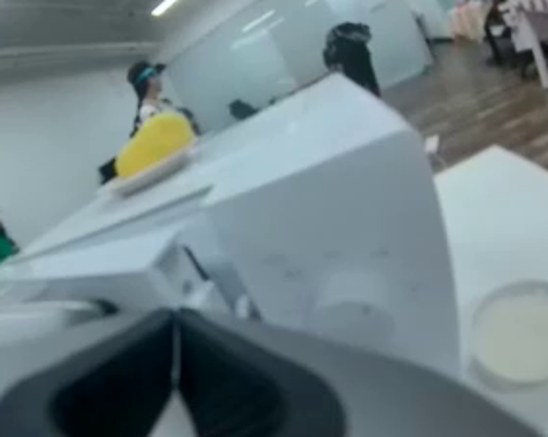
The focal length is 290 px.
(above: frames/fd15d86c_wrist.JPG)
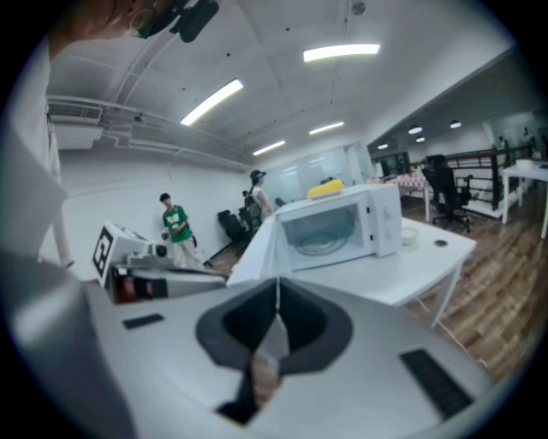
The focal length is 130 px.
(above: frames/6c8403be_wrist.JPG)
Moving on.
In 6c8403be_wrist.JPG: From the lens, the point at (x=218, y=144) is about 3.9 m away.
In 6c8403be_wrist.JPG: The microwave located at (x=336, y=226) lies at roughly 0.6 m from the camera.
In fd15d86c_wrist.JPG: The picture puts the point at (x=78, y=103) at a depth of 3.2 m.
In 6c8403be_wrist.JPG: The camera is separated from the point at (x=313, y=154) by 4.8 m.
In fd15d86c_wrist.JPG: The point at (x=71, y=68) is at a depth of 3.1 m.
